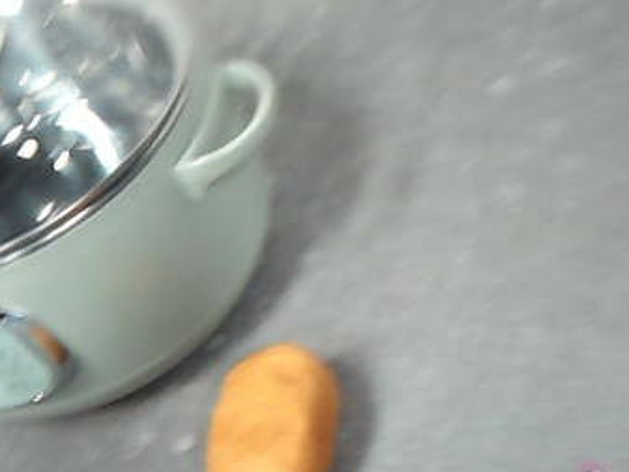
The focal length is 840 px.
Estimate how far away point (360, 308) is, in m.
0.463
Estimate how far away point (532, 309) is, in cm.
43.5
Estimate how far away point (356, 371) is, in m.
0.442
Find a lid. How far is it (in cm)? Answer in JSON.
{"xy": [0, 94], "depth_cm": 48.6}
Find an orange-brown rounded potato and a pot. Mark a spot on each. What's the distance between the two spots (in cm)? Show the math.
Orange-brown rounded potato: pixel (274, 422), depth ≈ 37.7 cm
Pot: pixel (12, 197), depth ≈ 53.0 cm
Difference in the image plane ≈ 21.3 cm
Depth difference = 53.0 - 37.7 = 15.3 cm
Total distance = √(difference in the image plane² + depth difference²) = √(21.3² + 15.3²) = 26.2 cm
